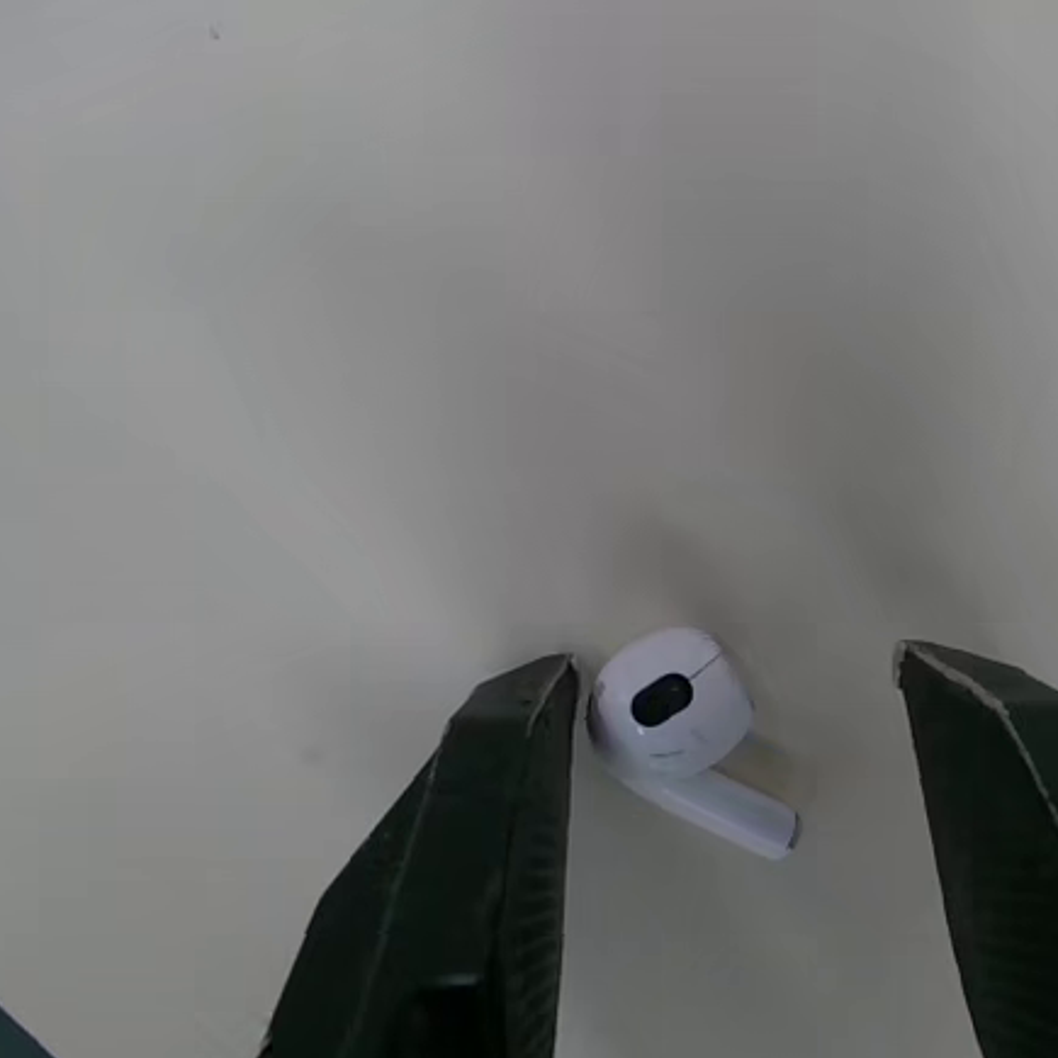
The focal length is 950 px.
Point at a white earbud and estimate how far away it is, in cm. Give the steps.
Pixel: (670, 711)
Edges: (633, 643), (733, 843)
Apparent size = √((733 - 633)² + (843 - 643)²) = 224 px
Real size ≈ 2.4 cm
Distance = focal length × real size / apparent size = 950 × 2.4 / 224 = 10.2 cm
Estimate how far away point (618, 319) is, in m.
0.098
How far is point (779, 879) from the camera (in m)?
0.107
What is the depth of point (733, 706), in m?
0.099
